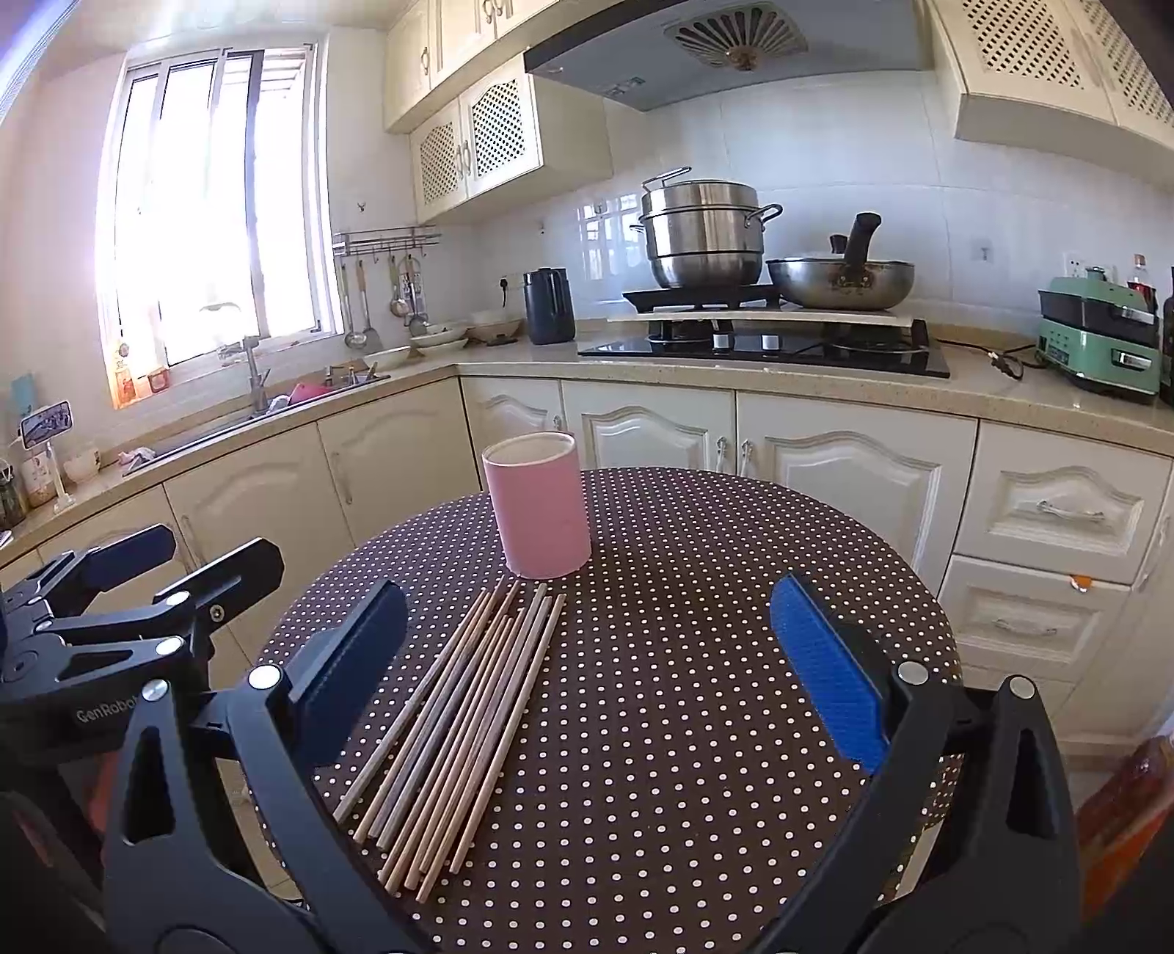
1. If the pink cup were picked up and set down at the sink tap, which way would it have moved across the image: left or right?
left
2. Toward the frying pan seen at (841, 282): does the pink cup go closer to the camera or farther from the camera?
farther
3. With the frying pan seen at (841, 282) as the reference, is the sink tap to its left or right in the image?
left
4. Would the robot find the pink cup too wide for its fingers, which open to 170 millimeters?
no
